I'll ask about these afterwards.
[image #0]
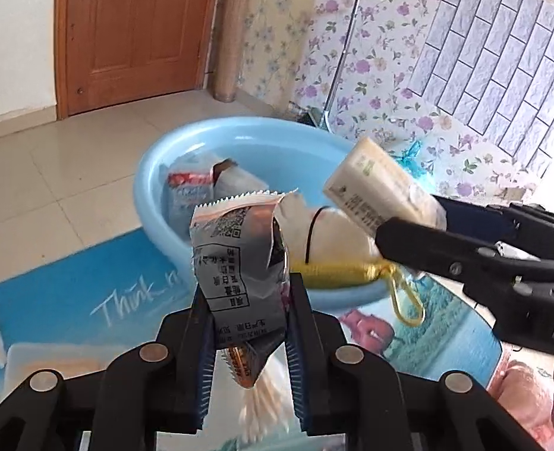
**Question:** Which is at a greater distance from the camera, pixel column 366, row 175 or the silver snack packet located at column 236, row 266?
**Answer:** Pixel column 366, row 175 is the farther one.

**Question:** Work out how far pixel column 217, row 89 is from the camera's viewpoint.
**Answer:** Approximately 1935 mm.

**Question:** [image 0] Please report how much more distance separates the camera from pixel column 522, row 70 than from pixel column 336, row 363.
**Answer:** Approximately 938 mm.

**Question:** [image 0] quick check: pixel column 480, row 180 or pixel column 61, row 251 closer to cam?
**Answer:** Should be pixel column 61, row 251.

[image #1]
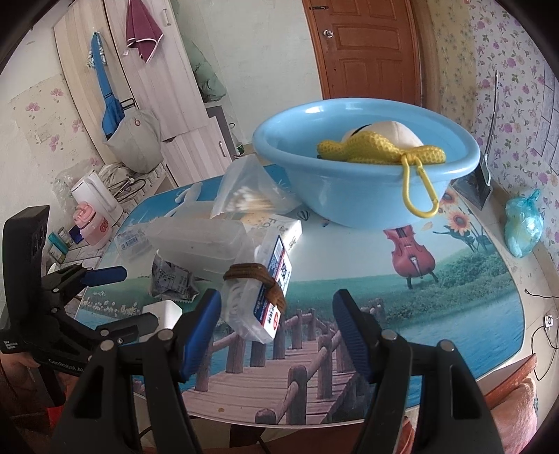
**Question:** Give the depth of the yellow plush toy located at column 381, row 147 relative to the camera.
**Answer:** I'd estimate 118 mm.

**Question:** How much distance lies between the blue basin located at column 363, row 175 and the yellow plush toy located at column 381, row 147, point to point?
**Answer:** I get 24 mm.

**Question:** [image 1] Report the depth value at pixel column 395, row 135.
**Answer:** Estimated at 125 mm.

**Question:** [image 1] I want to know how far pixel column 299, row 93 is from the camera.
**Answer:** I'd estimate 1354 mm.

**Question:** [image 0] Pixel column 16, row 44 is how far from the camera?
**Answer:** 1082 mm or so.

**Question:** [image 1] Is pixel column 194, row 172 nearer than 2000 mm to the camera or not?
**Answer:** yes

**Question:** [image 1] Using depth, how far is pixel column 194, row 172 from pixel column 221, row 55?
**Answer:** I get 937 mm.

